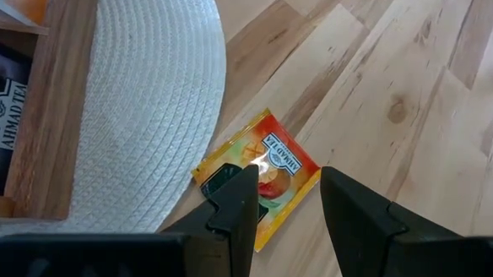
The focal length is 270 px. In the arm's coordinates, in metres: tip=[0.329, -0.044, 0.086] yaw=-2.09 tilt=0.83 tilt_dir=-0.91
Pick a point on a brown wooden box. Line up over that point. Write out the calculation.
Brown wooden box: at (36, 198)
Going straight down, the gripper lands at: (238, 206)
Offset right in the image ~ -0.100 m
Offset up in the image ~ -0.005 m (measured in the arm's xy plane; from this camera angle, the point appears above the landing spot)
Image right, in the arm's axes = (cos(yaw), sin(yaw)) = (cos(-2.09), sin(-2.09)) = (-0.496, -0.868)
Image up, in the arm's axes = (-sin(yaw), cos(yaw)) = (0.868, -0.496)
Move = offset right * image right + offset up * image up = -0.100 * (-0.496, -0.868) + (-0.005) * (0.868, -0.496) = (0.045, 0.089) m
Target = tip + move = (0.329, -0.044) + (0.045, 0.089) = (0.374, 0.045) m
Distance to move = sqrt(0.045**2 + 0.089**2) = 0.100 m
Lined up already (within 0.02 m)? 0.100 >= 0.02, so no
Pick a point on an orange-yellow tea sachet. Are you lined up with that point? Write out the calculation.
Orange-yellow tea sachet: at (262, 146)
Going straight down, the gripper lands at: (238, 206)
Offset right in the image ~ 0.015 m
Offset up in the image ~ 0.043 m
Image right, in the arm's axes = (cos(yaw), sin(yaw)) = (cos(-2.09), sin(-2.09)) = (-0.496, -0.868)
Image up, in the arm's axes = (-sin(yaw), cos(yaw)) = (0.868, -0.496)
Move = offset right * image right + offset up * image up = 0.015 * (-0.496, -0.868) + 0.043 * (0.868, -0.496) = (0.030, -0.034) m
Target = tip + move = (0.329, -0.044) + (0.030, -0.034) = (0.359, -0.078) m
Distance to move = sqrt(0.030**2 + (-0.034)**2) = 0.045 m
Lined up (within 0.02 m)? 0.045 >= 0.02, so no
